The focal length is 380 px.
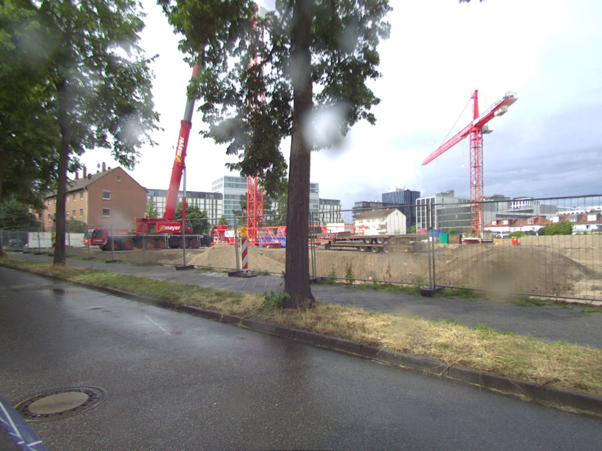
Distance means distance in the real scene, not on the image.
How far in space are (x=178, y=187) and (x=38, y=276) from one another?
3735 centimetres

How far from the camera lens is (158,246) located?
4736 cm

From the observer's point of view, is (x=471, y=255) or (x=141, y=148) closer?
(x=141, y=148)

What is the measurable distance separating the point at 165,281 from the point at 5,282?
231 inches

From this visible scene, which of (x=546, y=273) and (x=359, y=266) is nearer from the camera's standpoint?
(x=546, y=273)

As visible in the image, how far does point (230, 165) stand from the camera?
902 centimetres

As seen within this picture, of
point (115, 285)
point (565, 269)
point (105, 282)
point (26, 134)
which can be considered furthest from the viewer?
point (565, 269)

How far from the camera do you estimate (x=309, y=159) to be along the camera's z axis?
21.7ft

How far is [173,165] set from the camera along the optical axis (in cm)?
5071

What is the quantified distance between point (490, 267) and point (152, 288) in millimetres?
25330

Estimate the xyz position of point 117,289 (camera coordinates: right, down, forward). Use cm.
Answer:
(-500, 170, 1023)

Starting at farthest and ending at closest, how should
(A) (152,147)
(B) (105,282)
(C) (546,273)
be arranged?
(C) (546,273) → (A) (152,147) → (B) (105,282)

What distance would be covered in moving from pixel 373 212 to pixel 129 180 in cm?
6310

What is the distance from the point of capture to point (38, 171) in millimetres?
26746

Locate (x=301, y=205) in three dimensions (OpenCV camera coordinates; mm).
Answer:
(14, -347, 6547)

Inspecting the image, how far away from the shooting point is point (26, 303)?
8436mm

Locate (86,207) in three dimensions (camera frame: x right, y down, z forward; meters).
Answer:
(-33.62, -2.74, 58.99)

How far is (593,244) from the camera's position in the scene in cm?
6681

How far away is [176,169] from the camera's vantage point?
50727 mm

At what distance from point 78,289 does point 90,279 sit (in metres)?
1.21

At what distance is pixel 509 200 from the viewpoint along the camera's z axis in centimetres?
722

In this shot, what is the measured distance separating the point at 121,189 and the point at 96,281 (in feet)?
185
